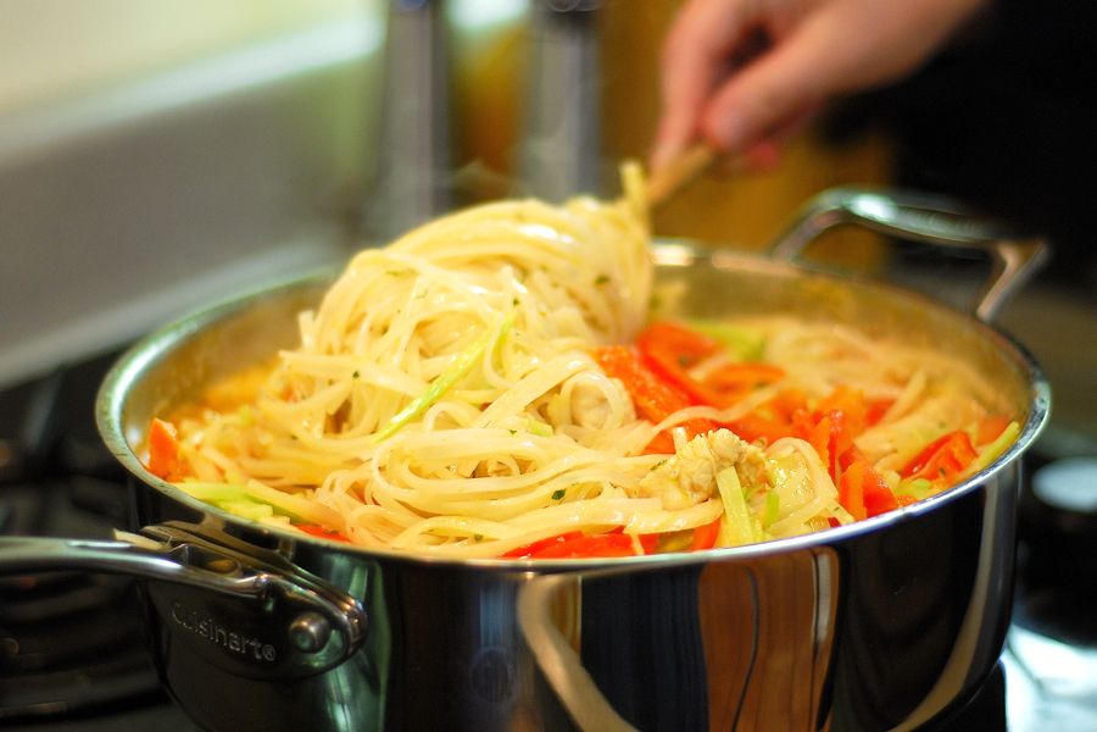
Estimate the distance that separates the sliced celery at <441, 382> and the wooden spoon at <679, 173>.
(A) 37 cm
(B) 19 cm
(B)

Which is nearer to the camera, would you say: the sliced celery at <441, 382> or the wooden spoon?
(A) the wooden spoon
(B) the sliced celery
(B)

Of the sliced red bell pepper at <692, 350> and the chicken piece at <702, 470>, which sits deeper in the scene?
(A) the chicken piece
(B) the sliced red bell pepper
(B)

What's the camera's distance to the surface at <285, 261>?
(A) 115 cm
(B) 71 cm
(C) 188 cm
(B)

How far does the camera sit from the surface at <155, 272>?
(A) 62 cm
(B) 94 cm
(A)

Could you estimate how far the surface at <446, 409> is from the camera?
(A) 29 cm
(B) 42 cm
(B)

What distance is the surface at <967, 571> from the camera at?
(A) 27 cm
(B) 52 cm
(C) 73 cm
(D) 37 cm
(D)

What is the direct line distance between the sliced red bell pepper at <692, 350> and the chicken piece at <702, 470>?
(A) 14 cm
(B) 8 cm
(A)

